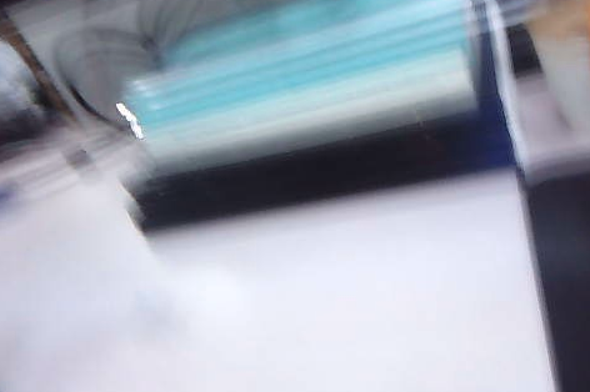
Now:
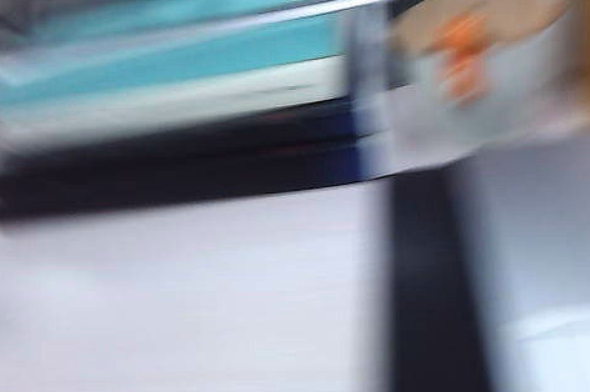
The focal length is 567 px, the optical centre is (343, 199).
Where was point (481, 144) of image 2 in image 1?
out of view
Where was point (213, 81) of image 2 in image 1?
[342, 84]
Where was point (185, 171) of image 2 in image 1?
[318, 174]
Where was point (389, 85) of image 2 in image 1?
[520, 77]
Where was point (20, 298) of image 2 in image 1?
[176, 298]
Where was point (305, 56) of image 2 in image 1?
[433, 52]
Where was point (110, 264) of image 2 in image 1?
[254, 265]
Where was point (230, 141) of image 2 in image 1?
[361, 142]
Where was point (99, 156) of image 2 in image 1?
[238, 164]
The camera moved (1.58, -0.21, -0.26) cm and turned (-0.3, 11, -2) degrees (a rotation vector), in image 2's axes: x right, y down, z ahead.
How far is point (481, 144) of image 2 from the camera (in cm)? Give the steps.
Match in image 1: out of view, so can't triangulate
Depth ≈ 37.6 cm
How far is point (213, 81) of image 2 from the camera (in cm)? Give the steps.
Match in image 1: (342, 84)
Lens distortion: small
With the camera's turn undone = (342, 84) rotated by (0.3, -11, 2) degrees = (236, 77)
Disparity in x = 236 - 213 = 23 px
Pixels from centre = 236 - 343 = -107 px
Depth = (focal length × move right - pixels from centre × move ahead) / disparity = (567 × 1.58 - (-107) × (-0.26)) / 23 = (895.86 - 27.82) / 23 = 868.04 / 23 = 37.7 cm
